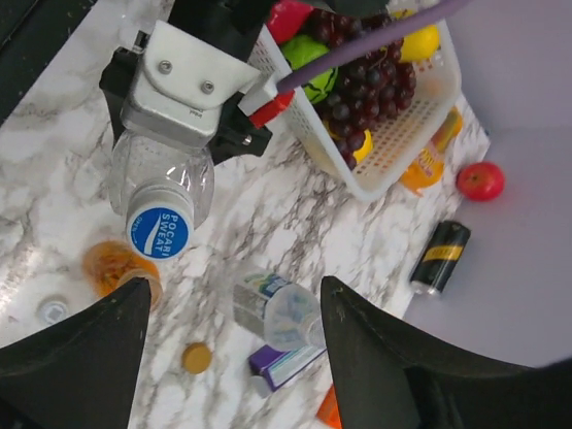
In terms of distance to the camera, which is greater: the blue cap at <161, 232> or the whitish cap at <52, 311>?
The whitish cap
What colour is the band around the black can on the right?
The band is gold or yellowish.
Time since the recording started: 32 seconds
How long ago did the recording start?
The recording started 32 seconds ago.
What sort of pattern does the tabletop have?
It has a marble-like pattern of veins on a pale background.
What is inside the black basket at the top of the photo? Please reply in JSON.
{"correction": "The basket is white, not black", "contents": "what looks like grapes and other red, green and yellow produce"}
